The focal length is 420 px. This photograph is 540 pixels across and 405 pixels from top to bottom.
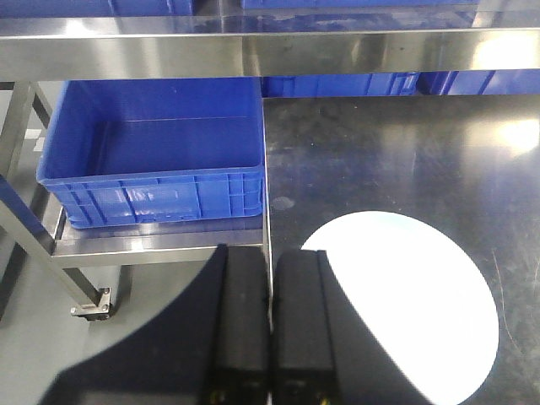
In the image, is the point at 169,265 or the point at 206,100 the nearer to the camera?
the point at 206,100

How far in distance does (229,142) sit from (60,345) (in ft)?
2.305

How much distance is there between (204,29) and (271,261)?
0.862 ft

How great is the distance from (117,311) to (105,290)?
0.102m

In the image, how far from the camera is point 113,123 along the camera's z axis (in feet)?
3.470

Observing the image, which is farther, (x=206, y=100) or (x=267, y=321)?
(x=206, y=100)

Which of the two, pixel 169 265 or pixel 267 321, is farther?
pixel 169 265

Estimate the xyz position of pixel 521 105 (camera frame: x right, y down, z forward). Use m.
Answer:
(0.340, -0.100, 0.553)

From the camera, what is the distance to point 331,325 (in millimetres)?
83

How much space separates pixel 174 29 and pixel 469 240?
0.385 meters

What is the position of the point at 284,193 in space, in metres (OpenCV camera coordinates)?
(0.026, 0.012, 0.465)

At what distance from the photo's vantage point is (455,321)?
384mm

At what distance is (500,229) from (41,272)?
3.989 ft

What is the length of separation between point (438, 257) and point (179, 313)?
38.3 centimetres

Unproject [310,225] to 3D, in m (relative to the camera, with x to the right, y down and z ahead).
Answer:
(0.052, 0.046, 0.442)

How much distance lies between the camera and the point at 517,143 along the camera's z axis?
0.513m

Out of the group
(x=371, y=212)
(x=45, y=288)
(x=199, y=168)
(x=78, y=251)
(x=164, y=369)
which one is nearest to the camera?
(x=164, y=369)

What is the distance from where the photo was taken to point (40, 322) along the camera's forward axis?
114.8cm

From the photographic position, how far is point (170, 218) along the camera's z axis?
0.883 m

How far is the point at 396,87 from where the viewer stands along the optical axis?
36.65 inches

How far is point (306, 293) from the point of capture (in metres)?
0.094

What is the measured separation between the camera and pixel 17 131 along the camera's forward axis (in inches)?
46.41

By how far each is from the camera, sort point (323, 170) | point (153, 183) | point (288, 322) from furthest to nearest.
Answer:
point (153, 183) → point (323, 170) → point (288, 322)
